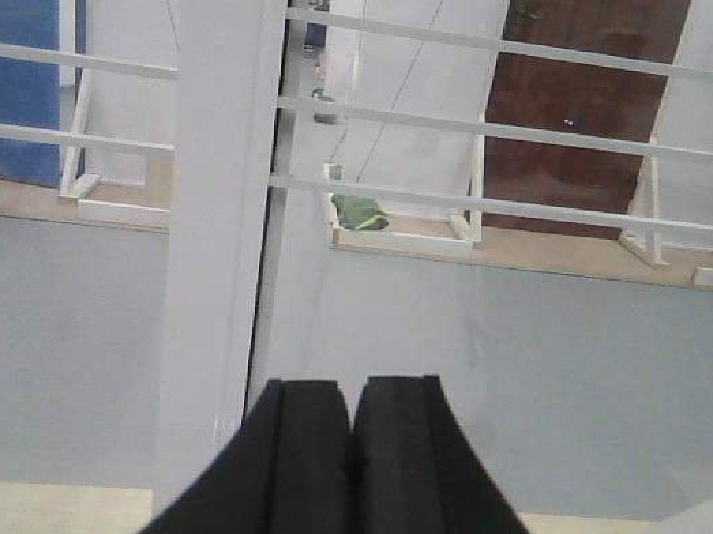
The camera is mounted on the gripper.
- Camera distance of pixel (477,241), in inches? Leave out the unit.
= 23.4
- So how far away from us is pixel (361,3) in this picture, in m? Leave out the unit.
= 0.513
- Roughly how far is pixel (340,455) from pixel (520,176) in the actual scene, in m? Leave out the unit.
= 0.512
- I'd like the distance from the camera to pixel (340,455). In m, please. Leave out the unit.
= 0.093
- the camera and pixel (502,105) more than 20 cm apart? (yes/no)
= yes
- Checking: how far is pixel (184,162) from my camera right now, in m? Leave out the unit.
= 0.534
